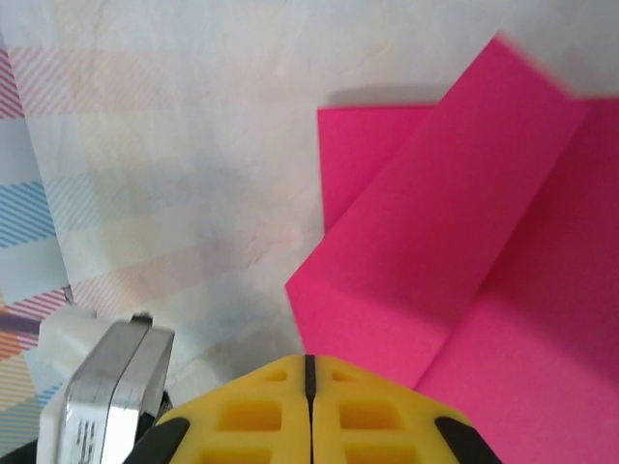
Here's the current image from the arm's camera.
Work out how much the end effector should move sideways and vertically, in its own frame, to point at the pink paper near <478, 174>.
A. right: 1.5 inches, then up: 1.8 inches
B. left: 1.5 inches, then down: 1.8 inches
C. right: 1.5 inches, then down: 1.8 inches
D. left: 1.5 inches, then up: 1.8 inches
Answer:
A
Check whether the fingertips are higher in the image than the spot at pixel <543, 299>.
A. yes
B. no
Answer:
B
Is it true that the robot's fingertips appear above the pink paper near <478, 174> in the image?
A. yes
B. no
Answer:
B
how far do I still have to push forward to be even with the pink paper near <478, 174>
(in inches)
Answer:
0.6 inches
